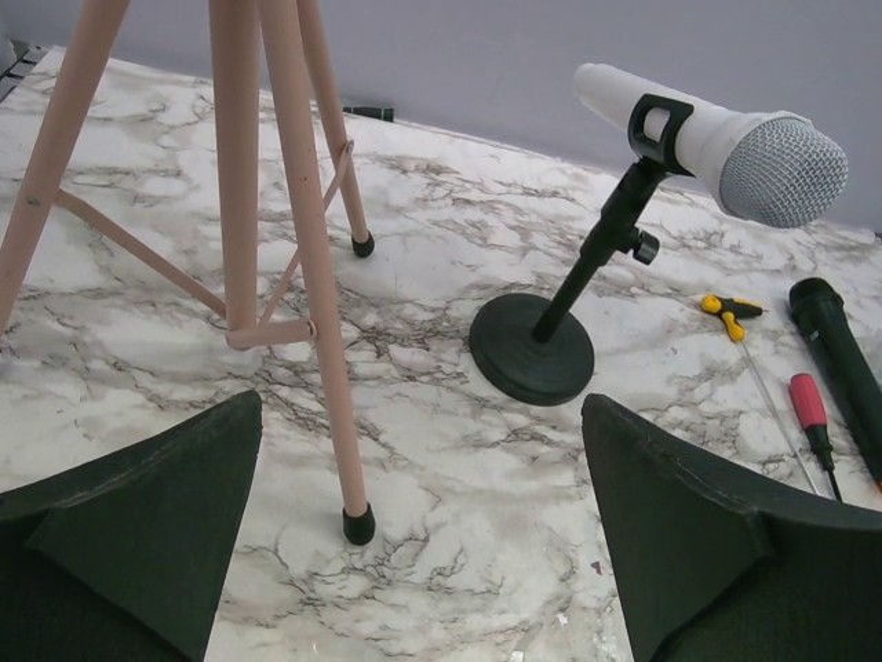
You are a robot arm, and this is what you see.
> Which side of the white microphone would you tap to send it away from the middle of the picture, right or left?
left
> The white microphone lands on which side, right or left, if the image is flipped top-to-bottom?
right
